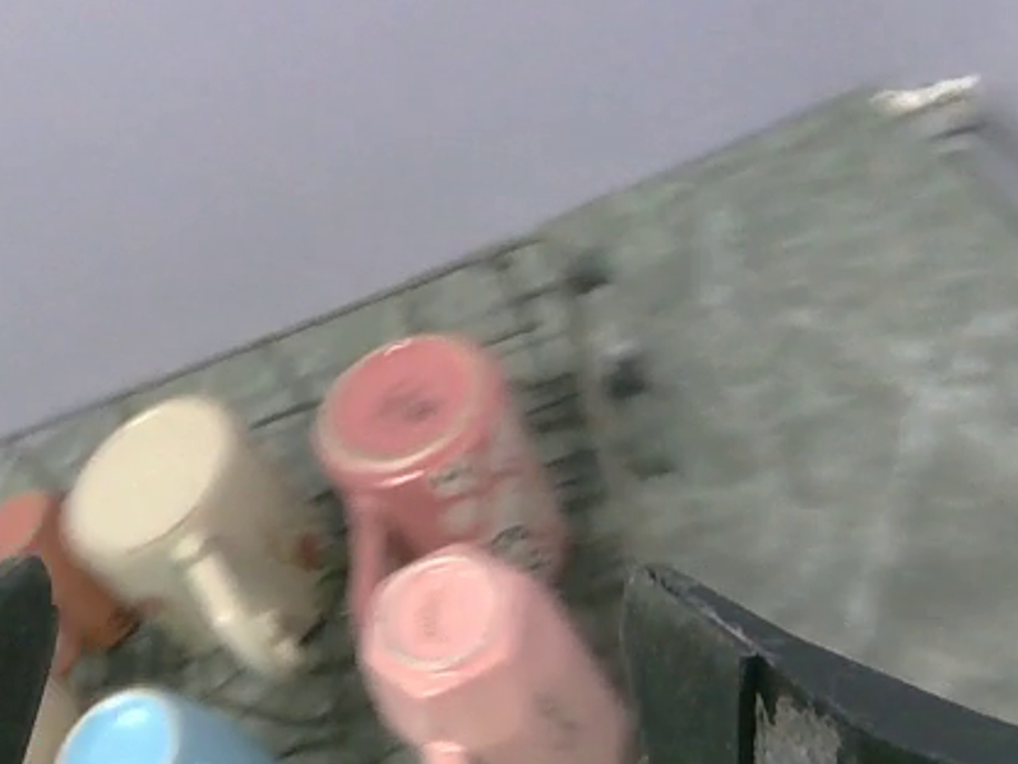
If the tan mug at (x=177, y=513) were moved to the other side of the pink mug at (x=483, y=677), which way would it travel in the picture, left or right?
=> right
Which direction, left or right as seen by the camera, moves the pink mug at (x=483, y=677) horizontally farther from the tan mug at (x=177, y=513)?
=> right
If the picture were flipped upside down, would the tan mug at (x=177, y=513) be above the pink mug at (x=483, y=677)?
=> no
